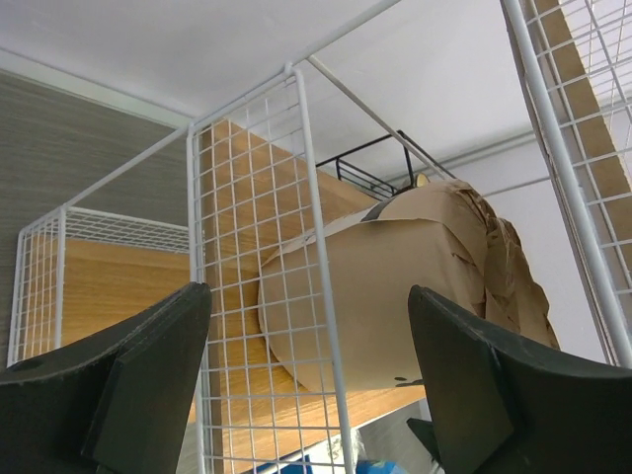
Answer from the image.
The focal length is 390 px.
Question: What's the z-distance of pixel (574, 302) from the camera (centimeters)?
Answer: 83cm

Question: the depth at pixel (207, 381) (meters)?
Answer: 0.18m

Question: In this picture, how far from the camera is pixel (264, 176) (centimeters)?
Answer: 25cm

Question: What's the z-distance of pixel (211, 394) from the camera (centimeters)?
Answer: 18cm

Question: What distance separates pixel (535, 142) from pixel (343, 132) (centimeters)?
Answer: 47cm

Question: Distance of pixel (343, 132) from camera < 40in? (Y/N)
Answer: Y

